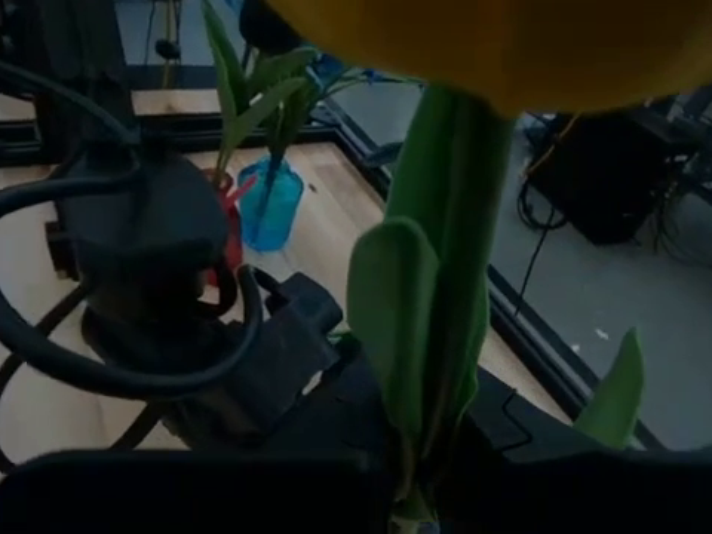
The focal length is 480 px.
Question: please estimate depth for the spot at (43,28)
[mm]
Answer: 247 mm or so.

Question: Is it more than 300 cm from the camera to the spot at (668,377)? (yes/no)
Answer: No.

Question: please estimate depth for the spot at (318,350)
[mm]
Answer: Close to 226 mm.

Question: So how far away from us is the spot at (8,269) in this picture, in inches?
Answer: Estimated at 17.7 in.

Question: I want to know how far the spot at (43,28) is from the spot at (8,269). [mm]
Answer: Somewhere around 289 mm.

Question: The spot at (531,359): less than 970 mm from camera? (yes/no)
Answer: Yes.

